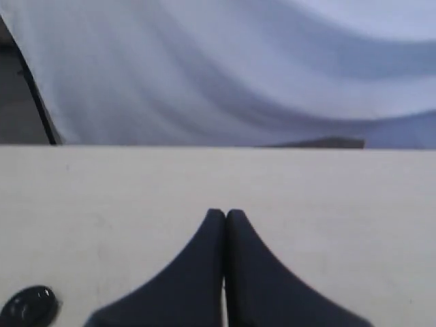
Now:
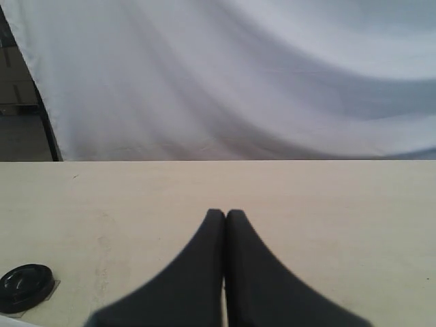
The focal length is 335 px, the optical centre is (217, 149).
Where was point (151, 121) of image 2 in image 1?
[142, 87]
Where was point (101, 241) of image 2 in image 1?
[100, 253]
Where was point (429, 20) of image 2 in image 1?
out of view
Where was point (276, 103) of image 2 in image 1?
[273, 69]
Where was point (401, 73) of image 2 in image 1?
[407, 38]
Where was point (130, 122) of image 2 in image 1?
[119, 88]
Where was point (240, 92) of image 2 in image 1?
[235, 58]
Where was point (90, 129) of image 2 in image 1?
[77, 95]
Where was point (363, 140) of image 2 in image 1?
[360, 105]
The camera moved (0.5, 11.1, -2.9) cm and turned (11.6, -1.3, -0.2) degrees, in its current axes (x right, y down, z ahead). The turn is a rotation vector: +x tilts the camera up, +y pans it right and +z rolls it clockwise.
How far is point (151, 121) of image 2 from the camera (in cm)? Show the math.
Same point in image 1: (142, 87)
Lens distortion: small
With the camera's turn undone = (142, 87) rotated by (-11.6, 1.3, 0.2) degrees = (151, 155)
Shift in y = 155 - 121 = 34 px
Pixels from centre = 155 - 149 = 6 px
Depth = (focal length × move down - pixels from centre × move ahead) / shift = (335 × 11.1 - 6 × (-2.9)) / 34 = (3718.5 - (-17.4)) / 34 = 3735.9 / 34 = 109.9 cm
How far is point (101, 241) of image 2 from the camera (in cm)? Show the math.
Same point in image 1: (100, 253)
Lens distortion: small
With the camera's turn undone = (100, 253) rotated by (-11.6, 1.3, 0.2) degrees = (98, 332)
Shift in y = 332 - 241 = 91 px
Pixels from centre = 332 - 149 = 183 px
Depth = (focal length × move down - pixels from centre × move ahead) / shift = (335 × 11.1 - 183 × (-2.9)) / 91 = (3718.5 - (-530.7)) / 91 = 4249.2 / 91 = 46.7 cm
